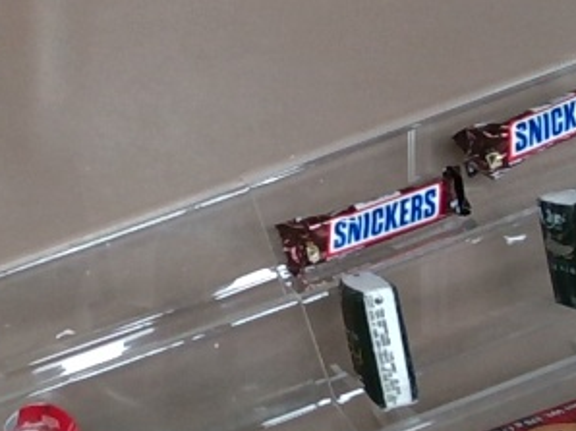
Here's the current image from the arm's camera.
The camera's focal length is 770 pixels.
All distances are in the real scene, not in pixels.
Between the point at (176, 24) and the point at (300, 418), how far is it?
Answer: about 31.7 centimeters
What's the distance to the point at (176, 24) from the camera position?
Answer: about 57.7 centimeters
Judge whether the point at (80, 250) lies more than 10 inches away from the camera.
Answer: yep
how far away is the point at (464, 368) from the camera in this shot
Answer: about 62.1 centimeters
